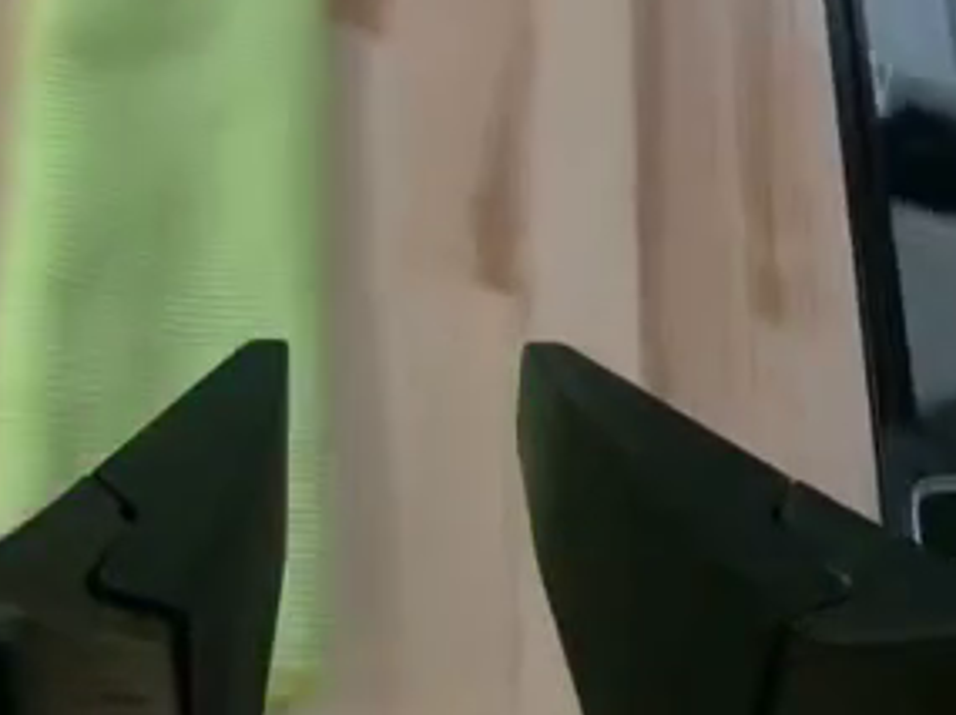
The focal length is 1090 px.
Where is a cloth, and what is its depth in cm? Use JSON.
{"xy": [162, 149], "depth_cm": 25.5}
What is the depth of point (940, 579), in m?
0.06
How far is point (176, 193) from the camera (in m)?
0.25
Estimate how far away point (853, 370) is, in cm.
34.4
